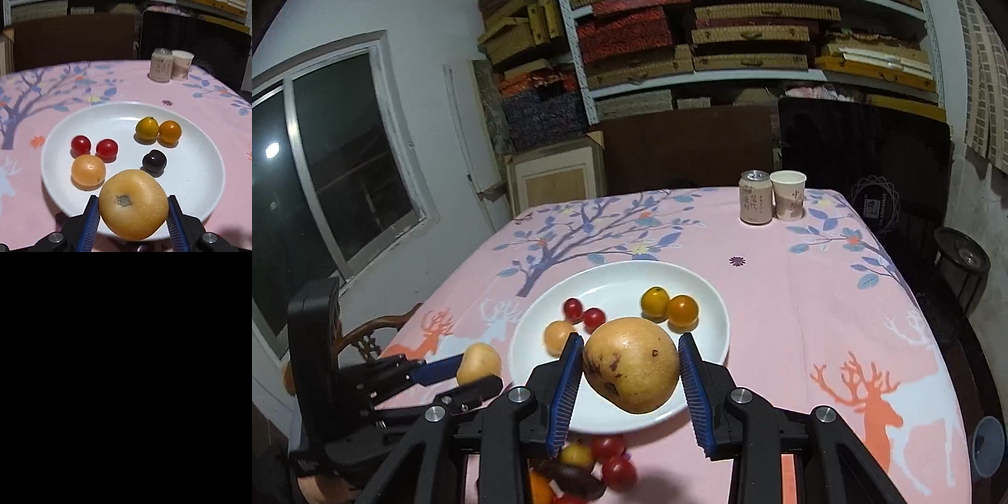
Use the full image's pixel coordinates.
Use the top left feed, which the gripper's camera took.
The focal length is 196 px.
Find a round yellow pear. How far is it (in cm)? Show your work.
Position in the image: (133, 204)
Opposite edges: (111, 177), (154, 232)
Size in the image = √((154 − 111)² + (232 − 177)²) = 70 px
Physical size ≈ 4.1 cm
Depth = focal length × physical size / size in the image = 196 × 4.1 / 70 = 11.5 cm
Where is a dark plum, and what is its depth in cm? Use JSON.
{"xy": [153, 159], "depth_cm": 26.1}
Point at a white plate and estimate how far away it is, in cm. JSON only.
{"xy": [198, 172], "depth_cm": 28.1}
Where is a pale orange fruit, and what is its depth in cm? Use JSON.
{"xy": [88, 170], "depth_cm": 23.2}
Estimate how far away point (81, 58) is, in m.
1.179
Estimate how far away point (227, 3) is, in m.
1.074
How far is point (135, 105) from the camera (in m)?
0.358
